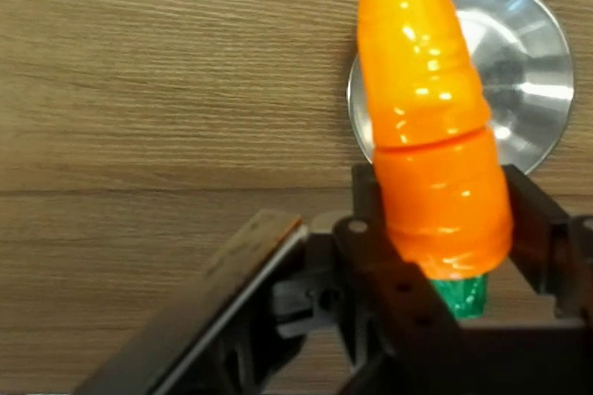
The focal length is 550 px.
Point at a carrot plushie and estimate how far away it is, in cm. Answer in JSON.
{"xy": [431, 98], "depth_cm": 14.1}
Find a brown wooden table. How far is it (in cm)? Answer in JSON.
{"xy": [91, 98], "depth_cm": 33.6}
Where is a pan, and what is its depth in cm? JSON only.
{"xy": [528, 75], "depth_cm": 35.3}
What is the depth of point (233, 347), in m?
0.096
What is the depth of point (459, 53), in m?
0.146
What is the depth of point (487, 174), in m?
0.144
